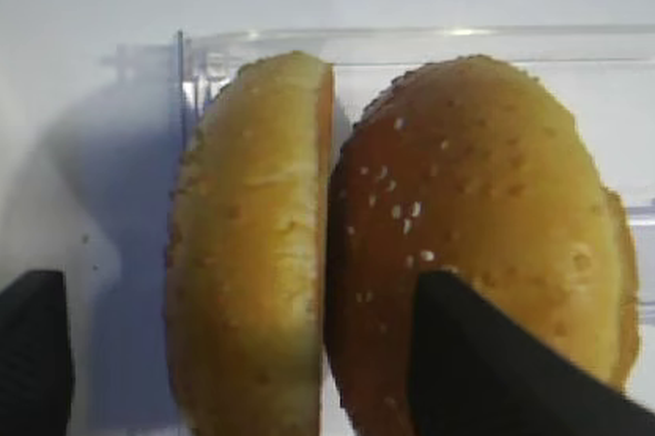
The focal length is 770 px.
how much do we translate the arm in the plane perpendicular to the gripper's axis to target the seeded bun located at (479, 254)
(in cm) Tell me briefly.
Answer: 3.9 cm right and 0.6 cm up, then it's aligned.
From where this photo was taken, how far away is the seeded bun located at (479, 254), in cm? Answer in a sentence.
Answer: The seeded bun located at (479, 254) sits about 12.8 cm away.
